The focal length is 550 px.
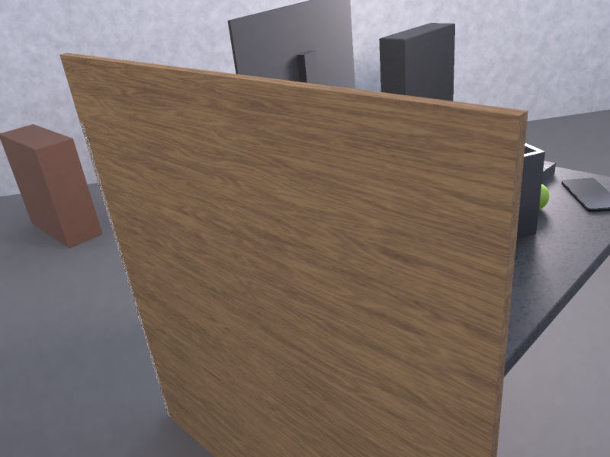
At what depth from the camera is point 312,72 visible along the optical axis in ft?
4.921

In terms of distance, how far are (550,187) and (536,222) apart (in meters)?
0.232

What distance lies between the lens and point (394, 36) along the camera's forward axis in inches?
99.98

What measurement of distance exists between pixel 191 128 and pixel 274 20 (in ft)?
1.665

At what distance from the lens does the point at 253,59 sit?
1.339 meters

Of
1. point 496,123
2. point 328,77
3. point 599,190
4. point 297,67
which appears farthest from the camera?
point 328,77

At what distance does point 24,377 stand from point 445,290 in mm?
1927

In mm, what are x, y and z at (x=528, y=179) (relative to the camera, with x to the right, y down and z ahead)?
(409, -90, 1000)

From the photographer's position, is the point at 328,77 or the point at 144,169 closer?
the point at 144,169

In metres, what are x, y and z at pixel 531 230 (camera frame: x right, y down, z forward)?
(0.436, 0.004, 1.055)

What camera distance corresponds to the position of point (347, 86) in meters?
1.707

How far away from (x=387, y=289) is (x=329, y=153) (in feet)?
0.715

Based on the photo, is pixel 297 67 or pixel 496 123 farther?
pixel 297 67

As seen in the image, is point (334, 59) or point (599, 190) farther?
point (334, 59)

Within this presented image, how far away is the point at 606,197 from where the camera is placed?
1.151 m

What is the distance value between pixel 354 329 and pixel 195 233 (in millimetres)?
444

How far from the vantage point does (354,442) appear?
3.474ft

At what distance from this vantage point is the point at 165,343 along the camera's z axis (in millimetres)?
1586

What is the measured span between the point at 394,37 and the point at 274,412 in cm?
186.2

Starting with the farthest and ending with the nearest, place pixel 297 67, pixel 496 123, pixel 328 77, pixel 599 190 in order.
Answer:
pixel 328 77 > pixel 297 67 > pixel 599 190 > pixel 496 123

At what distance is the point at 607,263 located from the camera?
237.8cm

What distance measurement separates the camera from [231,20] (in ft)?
4.113

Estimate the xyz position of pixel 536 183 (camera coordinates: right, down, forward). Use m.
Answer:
(0.427, -0.084, 1.010)
